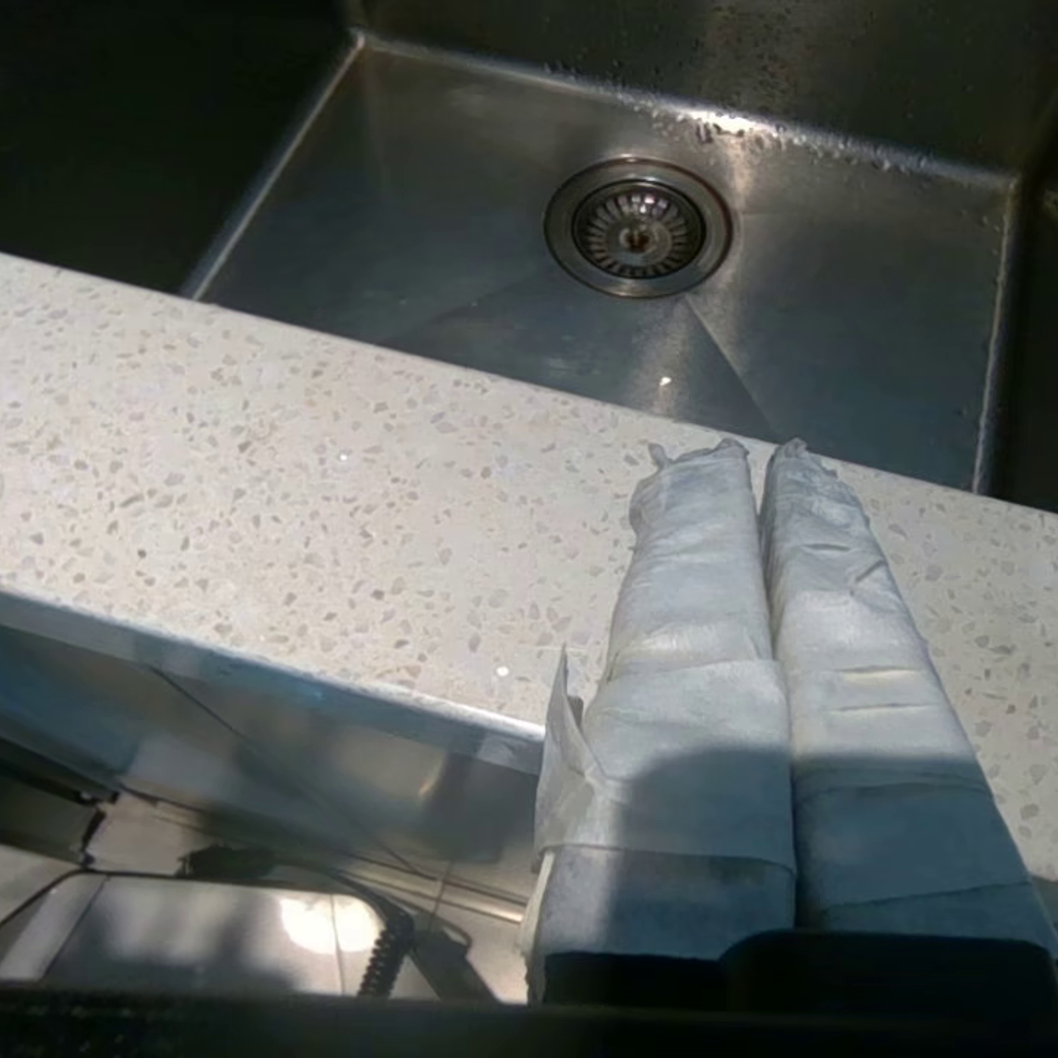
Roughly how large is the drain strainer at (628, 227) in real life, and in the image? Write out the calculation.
True size ≈ 11.8 cm
Endpoints: (545, 227), (728, 227)
Size in pixels = 728 − 545 = 183 px
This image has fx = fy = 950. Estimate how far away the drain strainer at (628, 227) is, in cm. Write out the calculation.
Depth = focal length × true size / size in pixels = 950 × 11.8 / 183 = 61.3 cm
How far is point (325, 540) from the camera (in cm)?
24.8
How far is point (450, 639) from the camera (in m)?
0.239
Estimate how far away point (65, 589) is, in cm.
23.9
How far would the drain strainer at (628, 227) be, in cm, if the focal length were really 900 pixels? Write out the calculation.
Depth = focal length × true size / size in pixels = 900 × 11.8 / 183 = 58.0 cm
